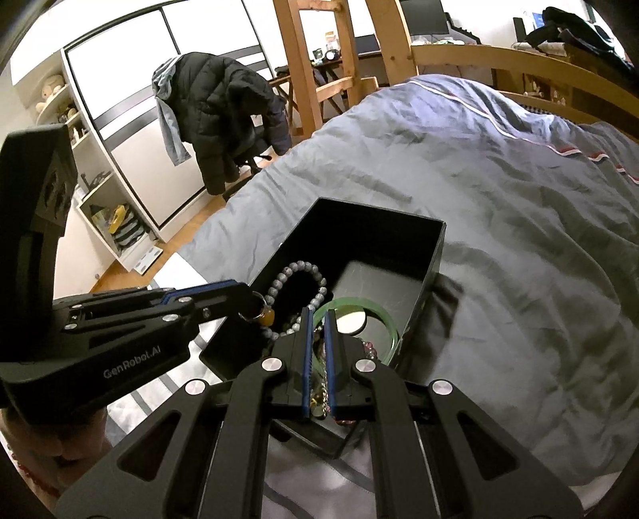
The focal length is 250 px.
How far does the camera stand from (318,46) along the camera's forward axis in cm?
155.5

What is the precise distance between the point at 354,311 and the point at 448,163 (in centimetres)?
22.8

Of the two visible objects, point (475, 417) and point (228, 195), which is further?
point (228, 195)

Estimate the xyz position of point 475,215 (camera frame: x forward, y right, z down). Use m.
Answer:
(0.225, 0.167, -0.046)

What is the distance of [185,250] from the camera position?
0.876 feet

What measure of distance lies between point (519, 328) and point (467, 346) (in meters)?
0.052

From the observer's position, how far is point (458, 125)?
32.4 centimetres

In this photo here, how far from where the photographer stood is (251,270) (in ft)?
0.806

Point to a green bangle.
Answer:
(386,317)

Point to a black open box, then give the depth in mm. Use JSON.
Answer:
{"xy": [380, 211], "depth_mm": 195}

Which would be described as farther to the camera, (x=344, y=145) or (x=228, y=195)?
(x=228, y=195)

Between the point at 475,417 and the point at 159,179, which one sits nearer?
the point at 475,417

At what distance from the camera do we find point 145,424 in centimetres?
4.5

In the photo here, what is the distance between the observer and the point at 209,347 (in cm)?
15.7

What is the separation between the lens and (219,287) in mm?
135

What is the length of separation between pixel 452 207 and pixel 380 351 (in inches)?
6.76

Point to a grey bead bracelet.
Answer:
(299, 268)

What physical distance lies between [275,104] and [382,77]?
0.947m

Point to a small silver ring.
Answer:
[258, 298]

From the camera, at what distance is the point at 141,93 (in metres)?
1.168

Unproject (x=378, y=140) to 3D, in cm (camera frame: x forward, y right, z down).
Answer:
(32.4, 8.5, -17.1)
